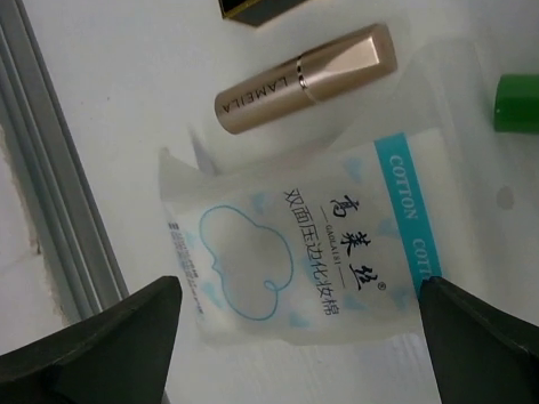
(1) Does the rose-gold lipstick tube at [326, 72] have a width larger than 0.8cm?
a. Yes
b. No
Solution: a
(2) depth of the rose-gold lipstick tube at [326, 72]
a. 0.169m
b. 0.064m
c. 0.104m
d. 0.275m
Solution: a
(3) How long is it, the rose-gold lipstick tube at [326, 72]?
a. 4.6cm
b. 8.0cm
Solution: b
